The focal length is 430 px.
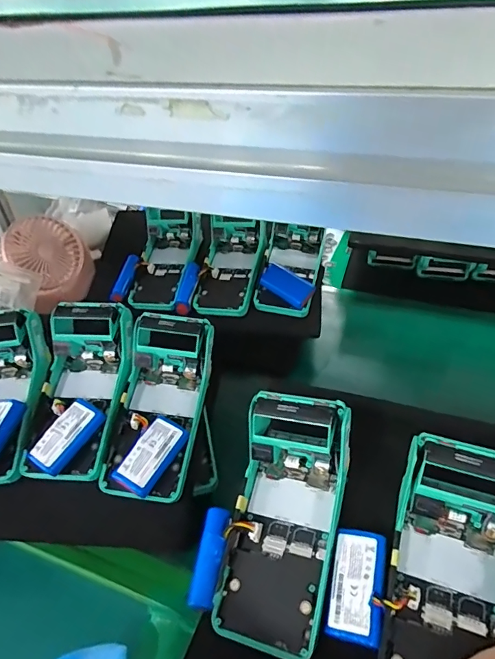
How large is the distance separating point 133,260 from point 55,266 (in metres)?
0.147

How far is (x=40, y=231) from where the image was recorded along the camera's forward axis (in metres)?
0.640

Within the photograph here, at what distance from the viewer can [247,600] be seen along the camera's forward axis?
0.309 meters

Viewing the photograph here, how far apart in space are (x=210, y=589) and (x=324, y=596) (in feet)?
0.267

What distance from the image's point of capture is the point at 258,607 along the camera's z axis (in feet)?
0.999

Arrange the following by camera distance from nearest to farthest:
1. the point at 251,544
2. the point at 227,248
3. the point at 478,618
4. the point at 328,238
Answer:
the point at 478,618, the point at 251,544, the point at 227,248, the point at 328,238

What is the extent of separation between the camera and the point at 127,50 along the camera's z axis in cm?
13.5

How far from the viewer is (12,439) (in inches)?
15.83

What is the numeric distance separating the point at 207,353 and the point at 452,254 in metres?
0.443

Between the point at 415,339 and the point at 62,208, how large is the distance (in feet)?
2.253

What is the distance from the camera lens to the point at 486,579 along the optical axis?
11.46 inches

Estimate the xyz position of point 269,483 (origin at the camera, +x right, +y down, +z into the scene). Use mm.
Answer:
(18, 127, 356)

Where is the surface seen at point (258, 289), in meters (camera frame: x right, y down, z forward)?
(0.015, -0.054, 0.582)

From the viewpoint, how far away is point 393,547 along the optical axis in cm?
30.2

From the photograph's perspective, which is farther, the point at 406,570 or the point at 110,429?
the point at 110,429

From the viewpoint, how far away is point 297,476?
1.165ft

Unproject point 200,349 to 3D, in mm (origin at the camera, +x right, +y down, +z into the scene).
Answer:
(-47, 19, 429)

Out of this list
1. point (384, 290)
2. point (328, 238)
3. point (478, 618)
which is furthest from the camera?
point (328, 238)

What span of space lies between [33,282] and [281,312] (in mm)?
341

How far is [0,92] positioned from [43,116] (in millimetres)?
17

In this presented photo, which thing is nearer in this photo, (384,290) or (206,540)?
(206,540)

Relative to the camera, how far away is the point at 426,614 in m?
0.283

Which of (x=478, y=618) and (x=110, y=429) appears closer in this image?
(x=478, y=618)
